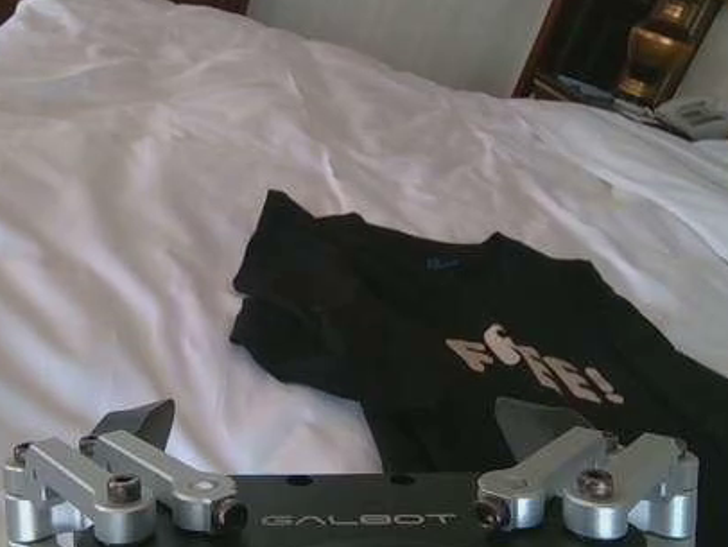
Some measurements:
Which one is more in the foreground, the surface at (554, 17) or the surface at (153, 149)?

surface at (153, 149)

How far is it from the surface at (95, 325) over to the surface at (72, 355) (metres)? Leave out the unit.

0.037

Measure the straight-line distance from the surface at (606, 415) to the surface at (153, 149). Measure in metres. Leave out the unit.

0.484

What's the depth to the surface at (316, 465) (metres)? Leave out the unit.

0.396

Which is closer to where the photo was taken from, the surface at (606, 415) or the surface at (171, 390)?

surface at (171, 390)

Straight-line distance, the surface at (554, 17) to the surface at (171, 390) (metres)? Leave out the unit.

3.566

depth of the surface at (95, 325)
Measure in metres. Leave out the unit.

0.438

